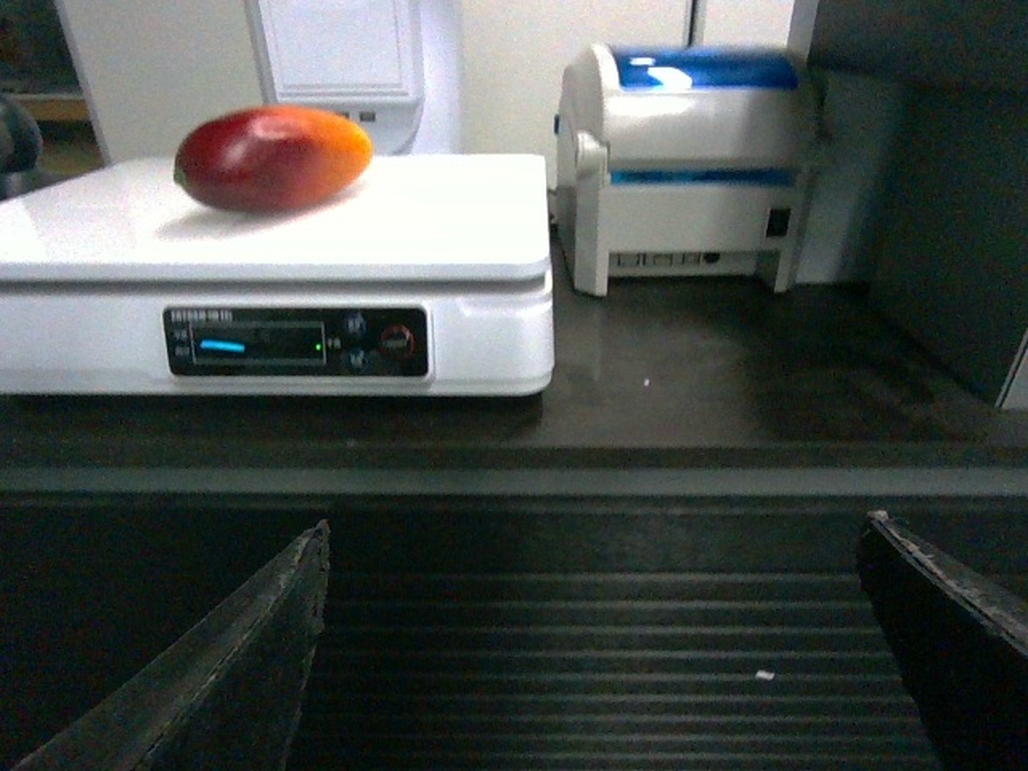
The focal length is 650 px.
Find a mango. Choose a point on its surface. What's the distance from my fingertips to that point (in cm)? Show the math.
Where the fingertips would meet: pixel (582, 547), depth ≈ 10.1 cm
Mango: pixel (273, 158), depth ≈ 35.5 cm
Forward = object depth - fingertip depth = 35.5 - 10.1 = 25.4 cm
Right of the fingertips ≈ -14.6 cm
Down from the fingertips ≈ -15.6 cm
Total distance = √(forward² + right² + down²) = √(25.4² + (-14.6)² + (-15.6)²) = 33.2 cm
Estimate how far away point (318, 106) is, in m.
0.579
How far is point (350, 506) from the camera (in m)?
0.339
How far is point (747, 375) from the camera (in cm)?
39.3
